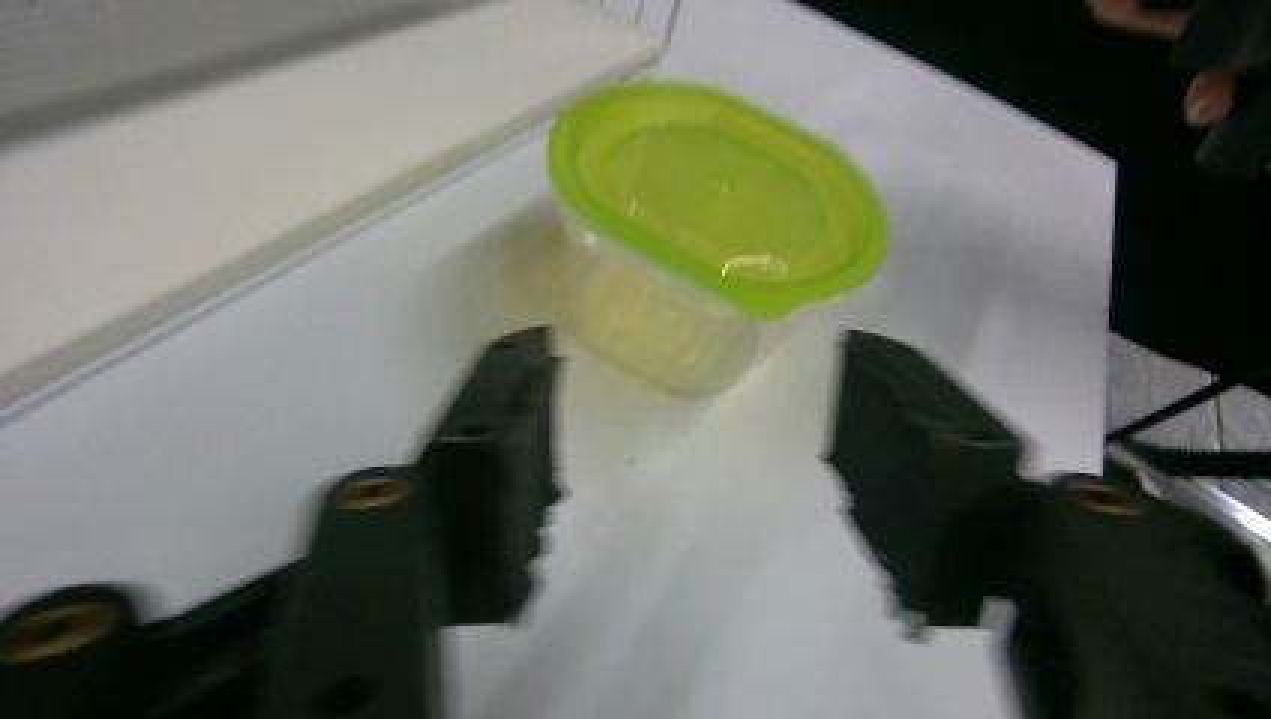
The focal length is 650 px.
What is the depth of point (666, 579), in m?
0.174
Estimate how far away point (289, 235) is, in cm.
20.4
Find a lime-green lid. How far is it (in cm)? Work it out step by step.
Pixel: (729, 196)
Endpoints: (566, 109), (870, 271)
Size in the image = √((870 - 566)² + (271 - 109)²) = 344 px
Physical size ≈ 10.1 cm
Distance from the camera = focal length × physical size / size in the image = 650 × 10.1 / 344 = 19.1 cm
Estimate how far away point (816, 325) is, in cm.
25.8
